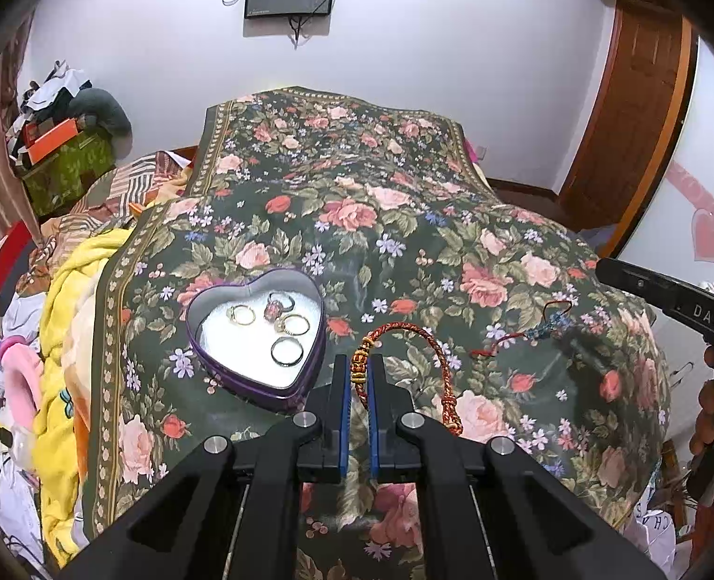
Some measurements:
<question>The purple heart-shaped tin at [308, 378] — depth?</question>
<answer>I'd estimate 17.6 cm.</answer>
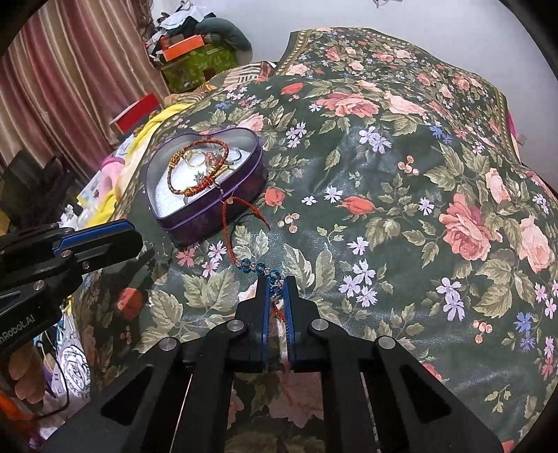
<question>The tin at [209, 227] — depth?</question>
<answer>I'd estimate 14.5 cm.</answer>
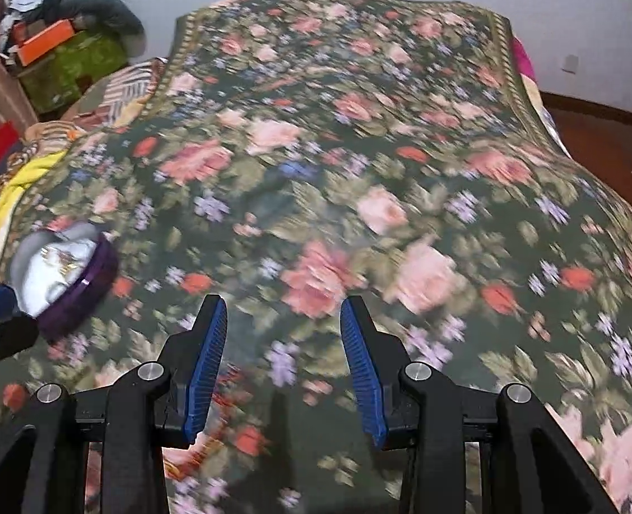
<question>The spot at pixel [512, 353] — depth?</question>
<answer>I'd estimate 13.8 cm.</answer>
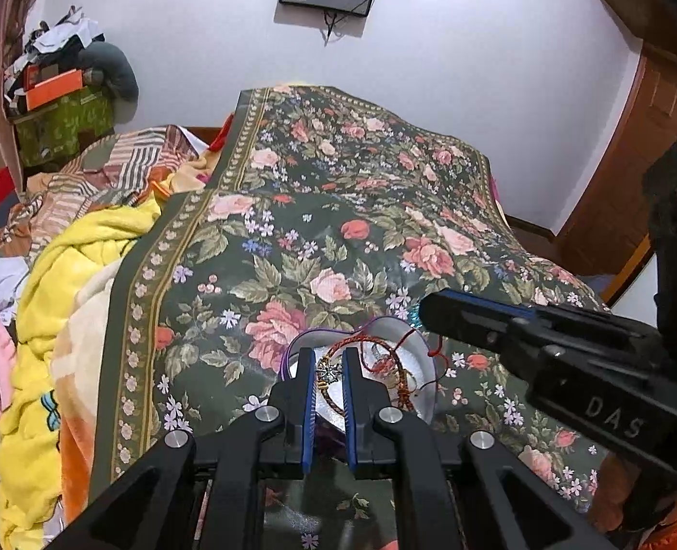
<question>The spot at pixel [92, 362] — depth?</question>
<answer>I'd estimate 16.9 cm.</answer>
